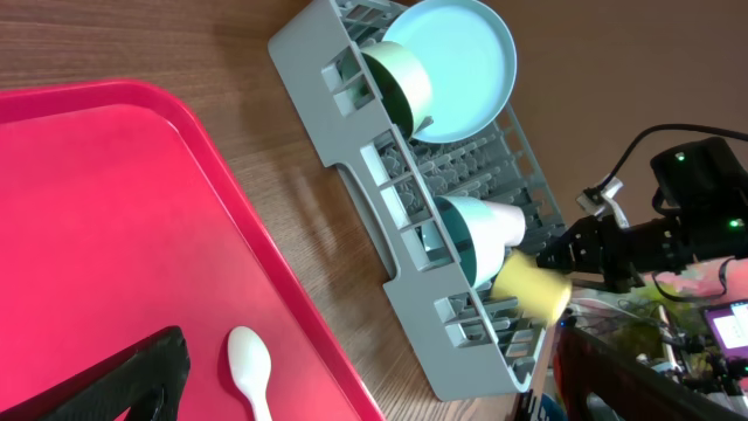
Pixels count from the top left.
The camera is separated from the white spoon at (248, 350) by 29 cm.
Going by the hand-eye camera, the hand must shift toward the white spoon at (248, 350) down.
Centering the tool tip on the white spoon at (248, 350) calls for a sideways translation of 10 cm to the left.
